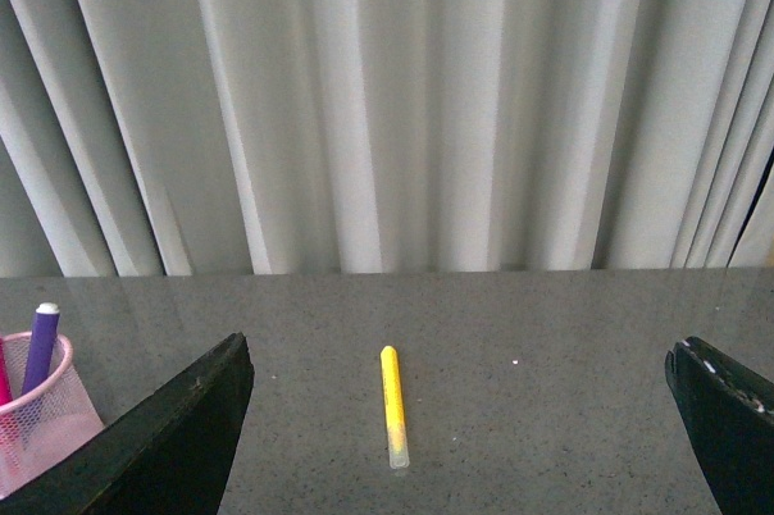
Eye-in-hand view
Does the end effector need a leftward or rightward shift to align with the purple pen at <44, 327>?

Left, I think.

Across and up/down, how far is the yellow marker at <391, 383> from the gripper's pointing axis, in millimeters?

The sideways and vertical offset from the gripper's axis to the yellow marker at <391, 383> is 27 mm left and 285 mm down.

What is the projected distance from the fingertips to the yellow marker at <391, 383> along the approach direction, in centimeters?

About 26.5 cm.

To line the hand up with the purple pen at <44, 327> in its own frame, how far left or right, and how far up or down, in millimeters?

The alignment correction needed for the purple pen at <44, 327> in the end effector's frame is 288 mm left and 182 mm down.

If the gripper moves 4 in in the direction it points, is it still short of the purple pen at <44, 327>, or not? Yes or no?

yes

